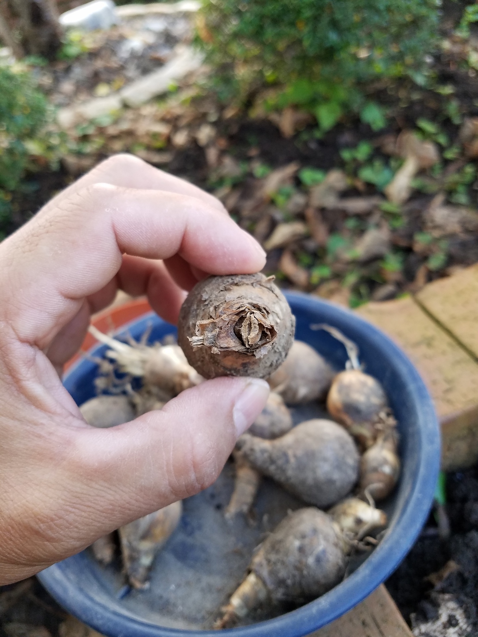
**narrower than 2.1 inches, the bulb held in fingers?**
yep

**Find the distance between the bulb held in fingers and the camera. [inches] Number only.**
6.8

